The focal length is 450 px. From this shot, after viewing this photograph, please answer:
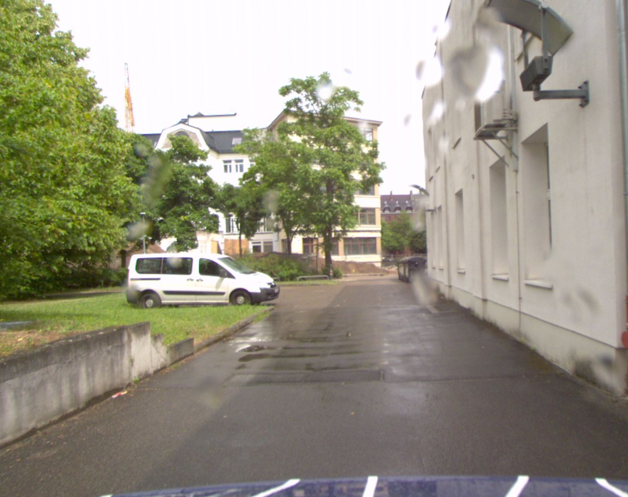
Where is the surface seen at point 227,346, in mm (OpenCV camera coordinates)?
(-1788, 2111, 9893)

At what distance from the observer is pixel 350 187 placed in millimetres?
29515

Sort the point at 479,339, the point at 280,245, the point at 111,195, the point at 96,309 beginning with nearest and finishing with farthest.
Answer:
the point at 479,339 < the point at 111,195 < the point at 96,309 < the point at 280,245

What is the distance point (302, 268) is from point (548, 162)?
25.4m

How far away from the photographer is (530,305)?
6.60 metres

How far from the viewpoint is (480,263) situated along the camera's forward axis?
9.43 meters

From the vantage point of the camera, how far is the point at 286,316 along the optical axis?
1341 cm

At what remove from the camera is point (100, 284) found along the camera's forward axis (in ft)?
98.9

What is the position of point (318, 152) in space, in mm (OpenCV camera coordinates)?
(463, -6445, 30410)

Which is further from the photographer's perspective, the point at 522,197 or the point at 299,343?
the point at 299,343

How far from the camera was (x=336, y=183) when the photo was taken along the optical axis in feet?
110

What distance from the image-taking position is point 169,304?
15.2 meters

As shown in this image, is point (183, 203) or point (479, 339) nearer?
point (479, 339)

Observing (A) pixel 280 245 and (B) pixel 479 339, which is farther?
(A) pixel 280 245

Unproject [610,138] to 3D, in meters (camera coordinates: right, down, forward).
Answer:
(3.00, -1.11, 4.14)

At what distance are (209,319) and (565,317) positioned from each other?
29.2 ft

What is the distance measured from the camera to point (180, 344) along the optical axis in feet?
29.0

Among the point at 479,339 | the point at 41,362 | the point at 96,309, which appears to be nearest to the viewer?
the point at 41,362

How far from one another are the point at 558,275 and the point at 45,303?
2059 centimetres

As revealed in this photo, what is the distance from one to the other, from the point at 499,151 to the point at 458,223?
15.9ft

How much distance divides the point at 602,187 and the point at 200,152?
98.9 feet

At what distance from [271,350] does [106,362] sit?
3.59 m

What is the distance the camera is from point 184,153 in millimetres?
32185
